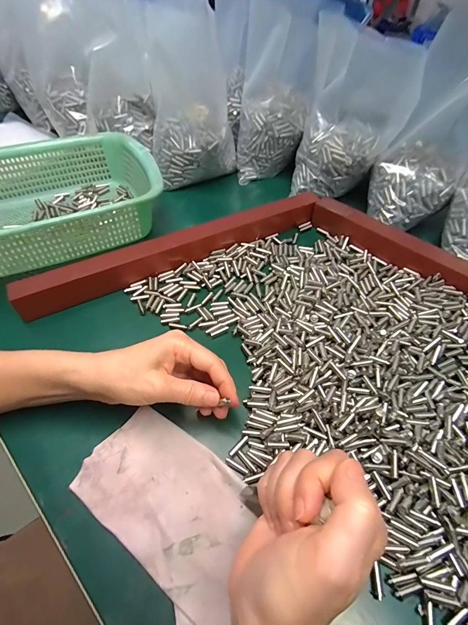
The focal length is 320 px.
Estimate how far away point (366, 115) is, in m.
0.398
